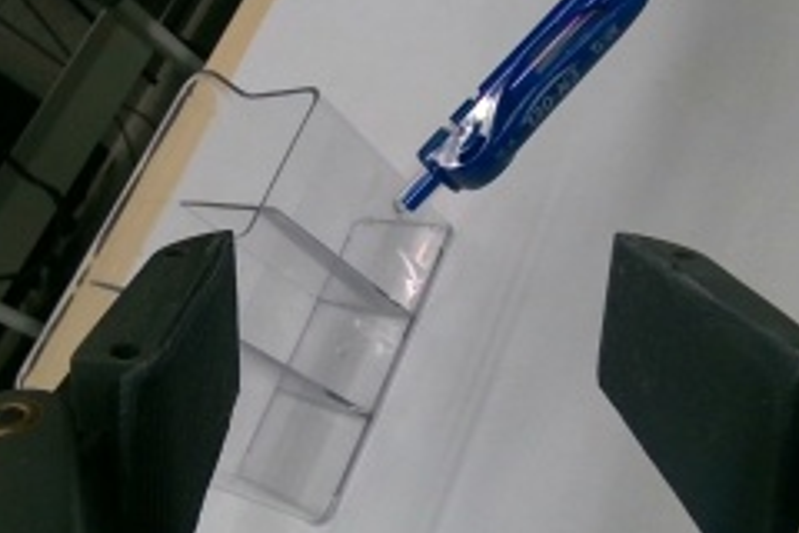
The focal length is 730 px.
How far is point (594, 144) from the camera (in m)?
0.268
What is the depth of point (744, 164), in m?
0.227
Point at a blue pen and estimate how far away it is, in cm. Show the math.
Pixel: (471, 148)
Opposite edges: (548, 15), (597, 60)
Apparent span = √((597 - 548)² + (60 - 15)²) = 67 px
Physical span ≈ 1.2 cm
Depth = focal length · physical span / apparent span = 730 · 1.2 / 67 = 13.1 cm
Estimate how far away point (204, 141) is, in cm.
46.0
